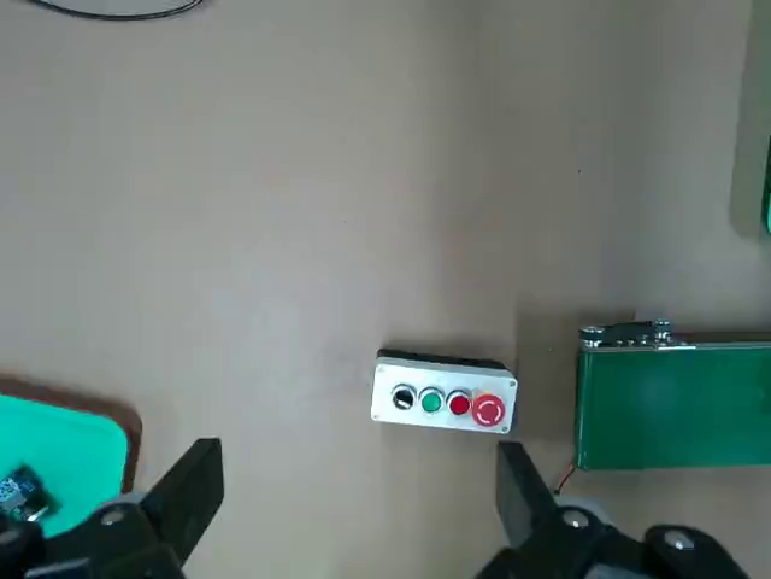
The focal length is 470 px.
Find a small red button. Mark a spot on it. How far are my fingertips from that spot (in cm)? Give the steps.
Where the fingertips would meet: at (362, 448), depth ≈ 15.6 cm
Small red button: at (488, 409), depth ≈ 53.9 cm
Forward = object depth - fingertip depth = 53.9 - 15.6 = 38.3 cm
Right of the fingertips ≈ 12.5 cm
Down from the fingertips ≈ 8.0 cm
Distance = sqrt(forward^2 + right^2 + down^2) = sqrt(38.3^2 + 12.5^2 + 8.0^2) = 41.1 cm
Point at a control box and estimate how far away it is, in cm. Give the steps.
Location: (418, 389)
Opposite edges: (374, 384), (514, 399)
Apparent size = sqrt((514 - 374)^2 + (399 - 384)^2) = 141 px
Actual size ≈ 16.8 cm
Distance from the camera = focal length * actual size / apparent size = 470 * 16.8 / 141 = 56.0 cm
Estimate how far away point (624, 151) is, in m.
0.580
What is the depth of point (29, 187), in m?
0.577
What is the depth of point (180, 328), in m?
0.608
